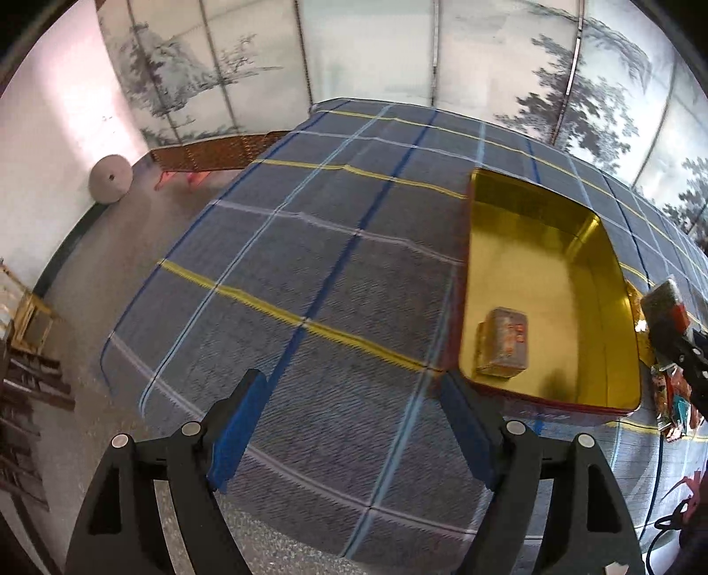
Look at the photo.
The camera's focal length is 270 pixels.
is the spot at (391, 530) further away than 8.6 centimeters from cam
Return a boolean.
true
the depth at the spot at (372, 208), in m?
0.288 meters
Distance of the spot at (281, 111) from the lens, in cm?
99.6 centimeters
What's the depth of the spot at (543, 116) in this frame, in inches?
24.6 inches
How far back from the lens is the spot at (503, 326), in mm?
179 millimeters
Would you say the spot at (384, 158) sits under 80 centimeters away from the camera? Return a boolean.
true
